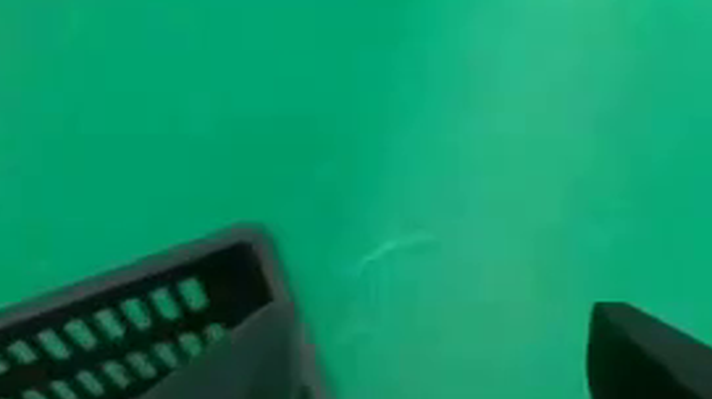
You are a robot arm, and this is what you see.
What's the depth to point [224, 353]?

Maybe 88 mm.

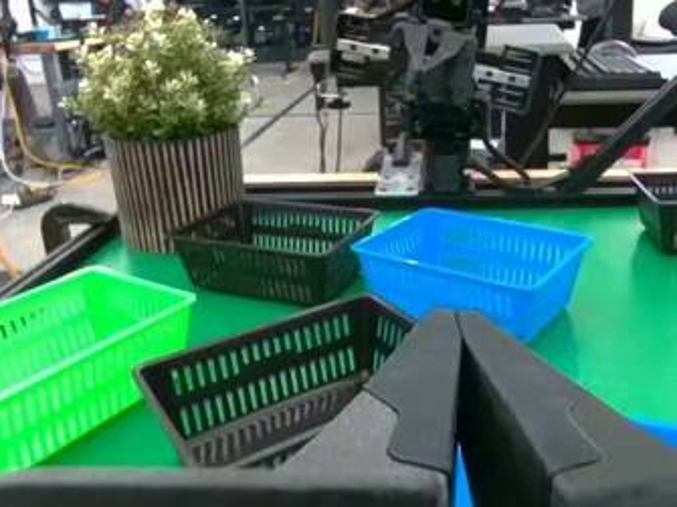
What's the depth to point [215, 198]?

Maybe 670 mm.

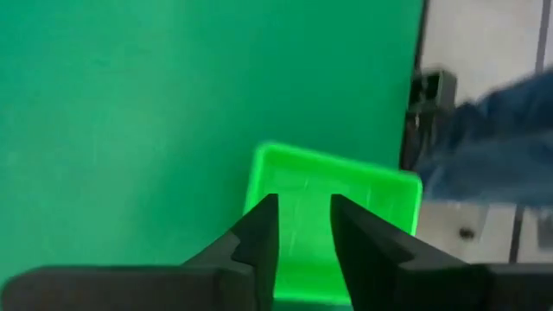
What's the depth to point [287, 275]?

Maybe 230 mm.

